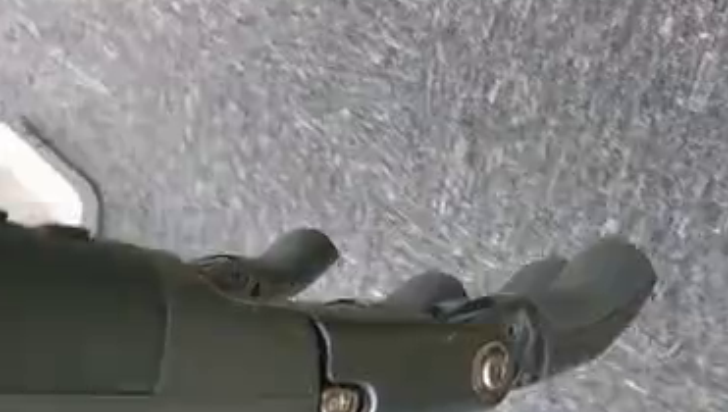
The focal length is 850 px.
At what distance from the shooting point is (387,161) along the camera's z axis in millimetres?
766

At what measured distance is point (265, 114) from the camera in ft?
2.866

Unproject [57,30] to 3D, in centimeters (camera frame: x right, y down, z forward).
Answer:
(-40.3, -23.3, 113.3)

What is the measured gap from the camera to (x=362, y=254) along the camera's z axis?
2.702 ft

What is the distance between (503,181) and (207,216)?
0.429 meters

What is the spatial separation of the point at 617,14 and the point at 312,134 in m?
0.346

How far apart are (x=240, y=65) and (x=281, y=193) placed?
13.9 cm

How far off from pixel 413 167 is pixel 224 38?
0.278 meters

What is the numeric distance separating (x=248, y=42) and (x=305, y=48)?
0.086 metres

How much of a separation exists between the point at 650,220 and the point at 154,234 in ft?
2.208

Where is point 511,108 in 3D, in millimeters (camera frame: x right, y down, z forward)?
(116, -76, 656)

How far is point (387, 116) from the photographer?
75.3cm

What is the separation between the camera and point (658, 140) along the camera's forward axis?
0.576m

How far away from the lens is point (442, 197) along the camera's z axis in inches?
28.79

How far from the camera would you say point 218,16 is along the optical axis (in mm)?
891

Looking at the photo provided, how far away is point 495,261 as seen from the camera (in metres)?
0.711

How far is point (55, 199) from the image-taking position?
118.3cm

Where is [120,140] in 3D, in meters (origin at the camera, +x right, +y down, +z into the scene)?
(-0.305, -0.084, 1.090)
